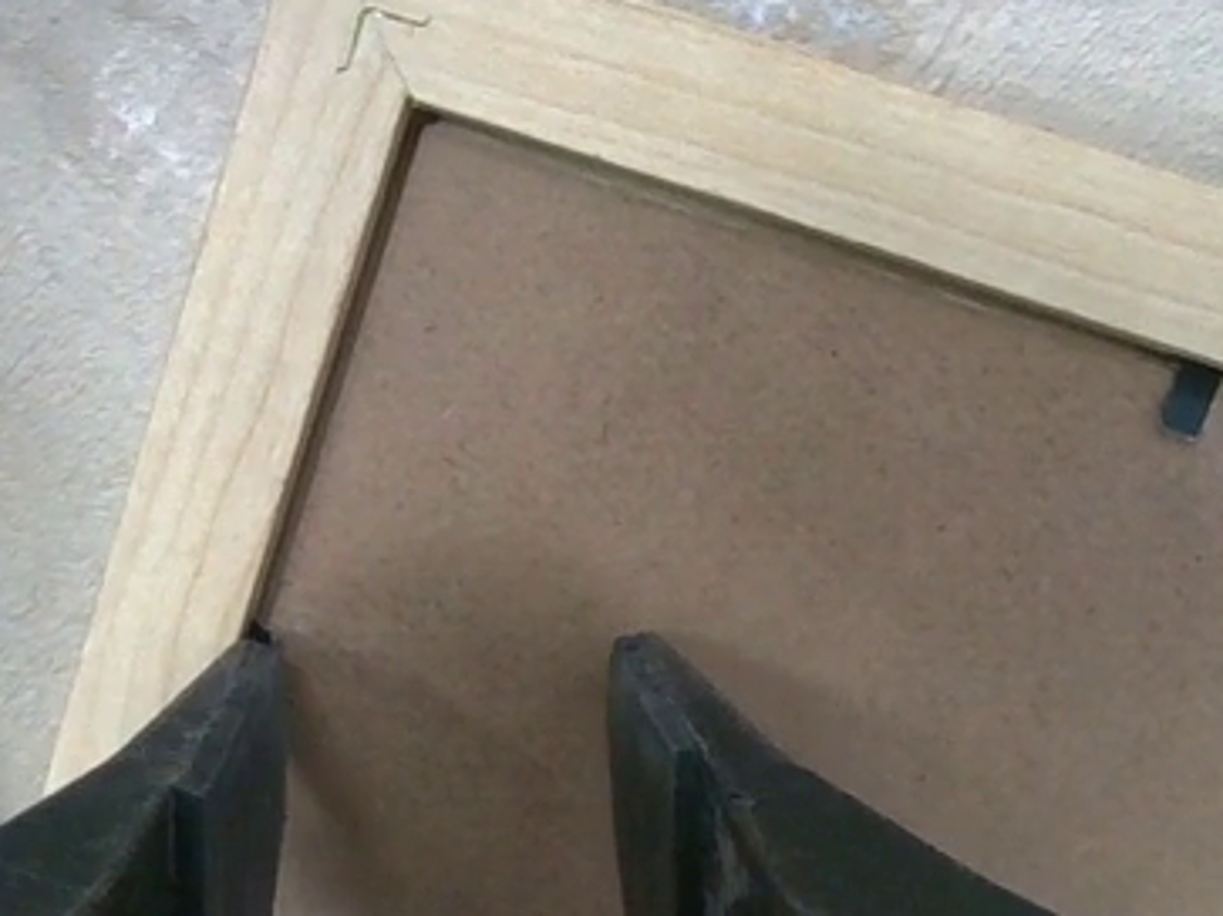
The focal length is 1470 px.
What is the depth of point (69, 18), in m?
0.15
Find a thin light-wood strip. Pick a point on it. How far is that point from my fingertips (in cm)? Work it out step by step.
Where the fingertips would meet: at (446, 665), depth: about 15.0 cm
Thin light-wood strip: at (1174, 264), depth: about 13.6 cm
Forward = object depth - fingertip depth = 13.6 - 15.0 = -1.4 cm
Right of the fingertips: about 6.8 cm
Down from the fingertips: about -3.9 cm
Straight-line distance = sqrt(forward^2 + right^2 + down^2) = sqrt((-1.4)^2 + 6.8^2 + (-3.9)^2) = 8.0 cm
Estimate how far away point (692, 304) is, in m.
0.14
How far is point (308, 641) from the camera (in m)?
0.15
